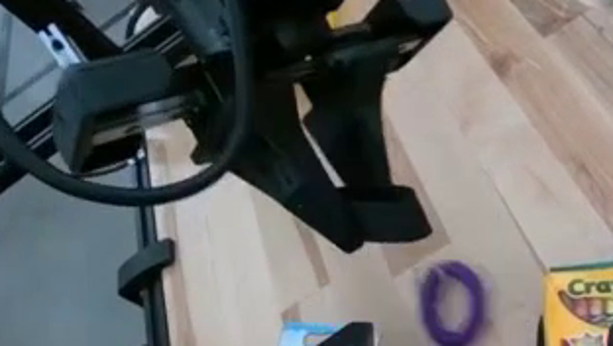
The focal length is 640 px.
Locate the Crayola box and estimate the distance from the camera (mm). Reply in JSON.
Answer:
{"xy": [584, 339], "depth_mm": 285}

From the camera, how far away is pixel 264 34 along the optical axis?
0.270m

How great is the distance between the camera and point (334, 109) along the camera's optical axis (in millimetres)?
295

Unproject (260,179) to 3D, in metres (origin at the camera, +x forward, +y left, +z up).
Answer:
(0.282, 0.018, -0.003)

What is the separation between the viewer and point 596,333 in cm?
28.4

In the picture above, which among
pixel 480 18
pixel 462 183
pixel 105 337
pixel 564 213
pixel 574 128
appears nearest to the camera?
pixel 564 213

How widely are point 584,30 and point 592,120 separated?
85 millimetres

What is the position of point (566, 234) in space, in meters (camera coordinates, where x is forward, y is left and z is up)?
(0.364, -0.156, -0.036)

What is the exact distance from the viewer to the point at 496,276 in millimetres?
377

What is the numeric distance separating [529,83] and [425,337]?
199mm

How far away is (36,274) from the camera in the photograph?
7.965ft

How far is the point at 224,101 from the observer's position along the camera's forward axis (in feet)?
0.836

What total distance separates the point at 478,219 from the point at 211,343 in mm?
219

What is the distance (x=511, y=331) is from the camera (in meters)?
0.350

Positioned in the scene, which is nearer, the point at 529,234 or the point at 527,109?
the point at 529,234

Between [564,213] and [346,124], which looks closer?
[346,124]

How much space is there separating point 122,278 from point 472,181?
1.038 ft

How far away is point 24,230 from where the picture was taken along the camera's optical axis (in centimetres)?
265.4
